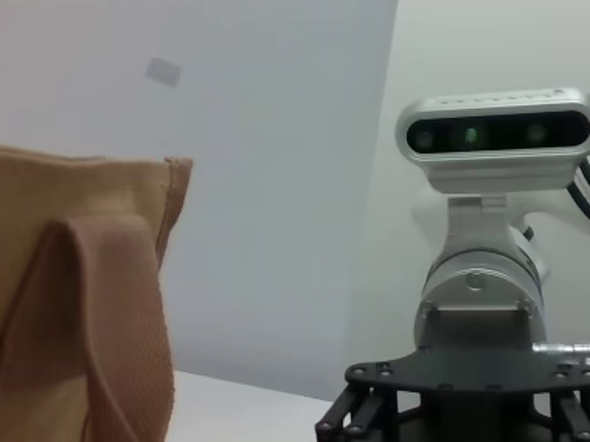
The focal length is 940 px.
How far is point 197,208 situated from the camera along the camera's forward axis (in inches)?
37.77

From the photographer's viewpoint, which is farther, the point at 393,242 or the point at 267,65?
the point at 393,242

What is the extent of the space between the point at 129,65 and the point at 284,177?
0.195m

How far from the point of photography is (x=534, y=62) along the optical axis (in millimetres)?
1782

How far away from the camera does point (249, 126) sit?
0.944 metres

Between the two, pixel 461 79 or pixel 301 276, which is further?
pixel 461 79

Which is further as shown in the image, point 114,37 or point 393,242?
point 393,242

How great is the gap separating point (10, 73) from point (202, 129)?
210mm

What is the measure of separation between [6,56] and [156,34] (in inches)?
6.28

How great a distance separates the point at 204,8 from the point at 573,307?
1303mm

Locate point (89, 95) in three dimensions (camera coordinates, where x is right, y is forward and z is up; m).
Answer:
(-0.211, 0.965, 0.129)

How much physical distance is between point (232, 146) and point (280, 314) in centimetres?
17.7

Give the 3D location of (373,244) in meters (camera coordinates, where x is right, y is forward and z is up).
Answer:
(0.154, 1.862, -0.046)

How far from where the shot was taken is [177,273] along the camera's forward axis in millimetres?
969

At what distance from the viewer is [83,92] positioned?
0.966 metres

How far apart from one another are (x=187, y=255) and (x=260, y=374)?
5.61 inches

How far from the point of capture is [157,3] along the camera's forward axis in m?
0.947

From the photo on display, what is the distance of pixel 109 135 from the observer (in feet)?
3.169

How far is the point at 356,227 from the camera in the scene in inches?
36.98

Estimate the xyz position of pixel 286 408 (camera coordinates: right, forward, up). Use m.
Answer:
(-0.008, 0.897, -0.177)

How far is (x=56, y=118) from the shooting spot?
0.972 metres
